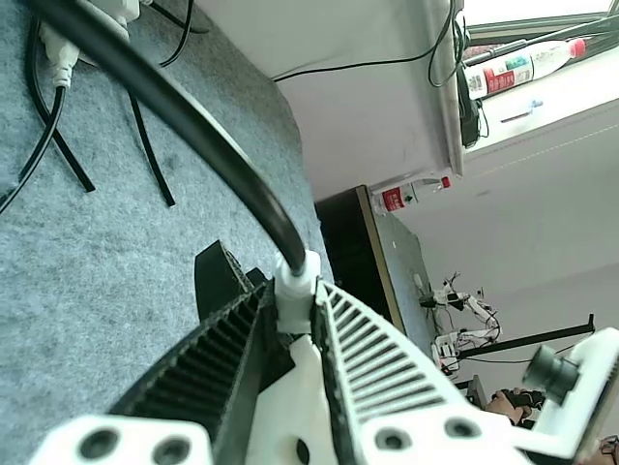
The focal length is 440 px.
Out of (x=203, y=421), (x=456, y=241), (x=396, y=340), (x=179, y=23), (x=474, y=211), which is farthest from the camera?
(x=456, y=241)

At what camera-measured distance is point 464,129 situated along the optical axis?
122.3 centimetres

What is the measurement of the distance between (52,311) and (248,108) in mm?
363

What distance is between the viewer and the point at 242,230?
405 millimetres

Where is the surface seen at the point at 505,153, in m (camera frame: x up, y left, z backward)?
(0.275, -0.675, -1.510)

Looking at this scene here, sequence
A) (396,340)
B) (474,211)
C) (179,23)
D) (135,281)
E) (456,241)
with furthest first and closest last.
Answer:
(456,241), (474,211), (179,23), (135,281), (396,340)

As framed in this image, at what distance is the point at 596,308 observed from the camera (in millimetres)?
2427

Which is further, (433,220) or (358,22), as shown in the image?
(433,220)

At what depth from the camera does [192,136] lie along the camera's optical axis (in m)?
0.079

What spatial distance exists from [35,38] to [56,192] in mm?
92

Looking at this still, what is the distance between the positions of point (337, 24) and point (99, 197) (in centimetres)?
43.2

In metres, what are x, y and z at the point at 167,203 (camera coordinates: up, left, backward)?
(0.021, 0.102, -0.314)

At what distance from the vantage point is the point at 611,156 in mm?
1673

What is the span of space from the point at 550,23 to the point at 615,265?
1.648 m

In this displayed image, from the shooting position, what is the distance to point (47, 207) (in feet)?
0.727

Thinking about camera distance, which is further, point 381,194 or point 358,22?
point 381,194

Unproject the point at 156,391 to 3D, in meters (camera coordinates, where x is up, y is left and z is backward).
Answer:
(-0.031, 0.030, -0.086)

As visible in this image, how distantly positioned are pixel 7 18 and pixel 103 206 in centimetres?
11.2

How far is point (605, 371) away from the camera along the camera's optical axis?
0.121m

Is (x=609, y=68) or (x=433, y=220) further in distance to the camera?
(x=433, y=220)

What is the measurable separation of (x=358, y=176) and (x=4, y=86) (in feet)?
3.493

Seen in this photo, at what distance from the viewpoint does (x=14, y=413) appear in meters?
0.176

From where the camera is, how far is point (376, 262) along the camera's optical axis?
133.5 centimetres
